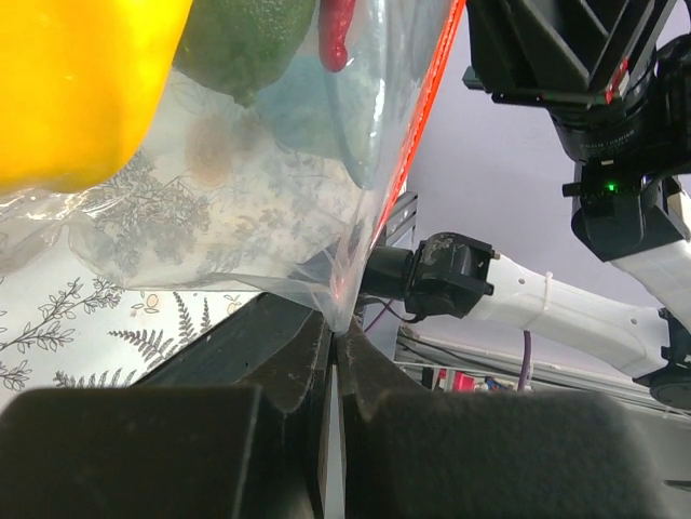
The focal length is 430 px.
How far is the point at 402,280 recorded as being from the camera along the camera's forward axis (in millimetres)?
477

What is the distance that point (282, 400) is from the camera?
0.221 feet

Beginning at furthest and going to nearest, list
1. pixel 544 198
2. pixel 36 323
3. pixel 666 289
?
1. pixel 544 198
2. pixel 666 289
3. pixel 36 323

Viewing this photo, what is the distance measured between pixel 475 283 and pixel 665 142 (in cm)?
20.9

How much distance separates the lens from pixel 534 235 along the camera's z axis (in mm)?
706

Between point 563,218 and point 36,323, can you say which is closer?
point 36,323

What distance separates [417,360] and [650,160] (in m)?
0.62

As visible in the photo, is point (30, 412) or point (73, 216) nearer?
point (30, 412)

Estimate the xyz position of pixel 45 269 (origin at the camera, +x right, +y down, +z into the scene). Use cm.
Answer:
(-11.5, 0.2, 16.6)

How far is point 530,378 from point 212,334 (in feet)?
2.18

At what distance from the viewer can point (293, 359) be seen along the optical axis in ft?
0.30

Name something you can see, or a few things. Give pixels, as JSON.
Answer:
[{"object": "red chili", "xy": [337, 32]}]

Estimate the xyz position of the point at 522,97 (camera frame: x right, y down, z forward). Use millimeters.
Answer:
(90, -80, 204)

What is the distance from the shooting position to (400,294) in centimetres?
48.4

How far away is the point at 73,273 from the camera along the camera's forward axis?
177 mm

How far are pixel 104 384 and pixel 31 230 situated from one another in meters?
0.08

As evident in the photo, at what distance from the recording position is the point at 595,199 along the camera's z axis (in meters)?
0.28

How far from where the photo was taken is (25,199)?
0.15 metres
